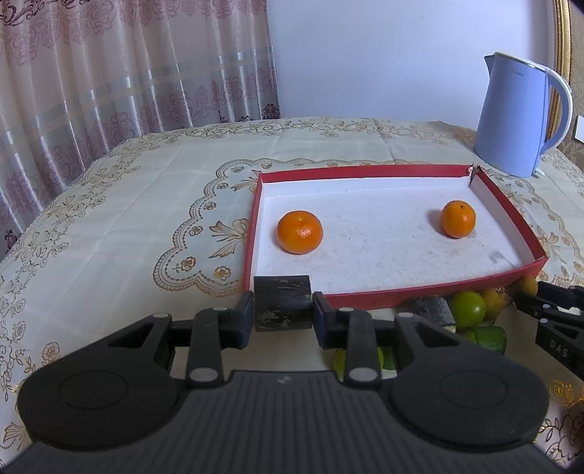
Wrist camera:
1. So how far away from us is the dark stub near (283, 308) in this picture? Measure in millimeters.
about 138 millimeters
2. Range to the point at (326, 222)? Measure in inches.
about 11.8 inches
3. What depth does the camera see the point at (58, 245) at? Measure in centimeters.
about 31.4 centimeters
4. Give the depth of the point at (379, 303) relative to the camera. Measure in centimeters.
about 19.9 centimeters
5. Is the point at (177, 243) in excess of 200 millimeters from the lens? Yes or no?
yes
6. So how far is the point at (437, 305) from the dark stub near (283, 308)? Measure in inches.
about 4.7 inches
